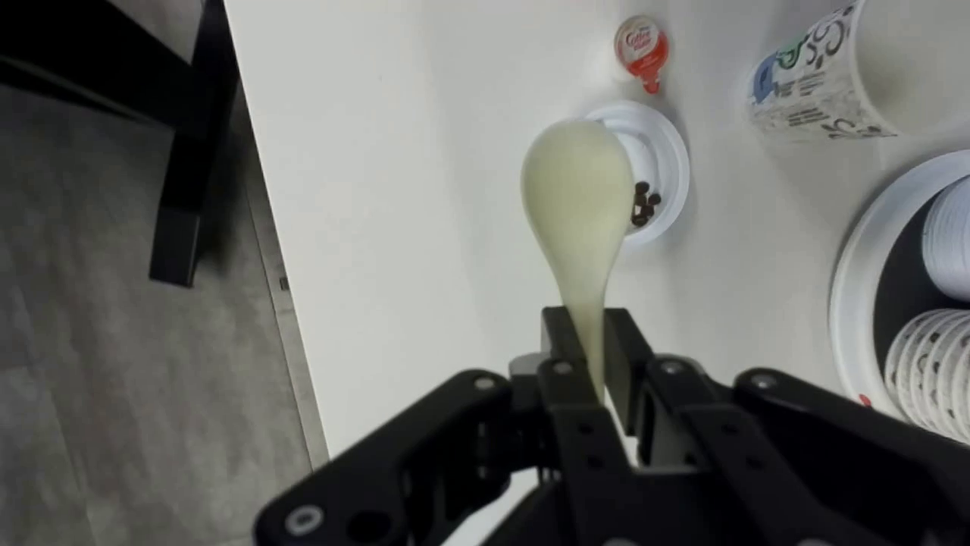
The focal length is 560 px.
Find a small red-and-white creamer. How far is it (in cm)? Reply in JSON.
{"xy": [639, 44], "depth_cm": 33.6}
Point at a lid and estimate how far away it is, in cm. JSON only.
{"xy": [678, 179], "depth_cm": 37.6}
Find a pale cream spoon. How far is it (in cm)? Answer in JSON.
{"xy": [577, 174], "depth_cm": 17.3}
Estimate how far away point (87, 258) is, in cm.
110.6
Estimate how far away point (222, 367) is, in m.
1.162
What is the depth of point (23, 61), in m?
0.524
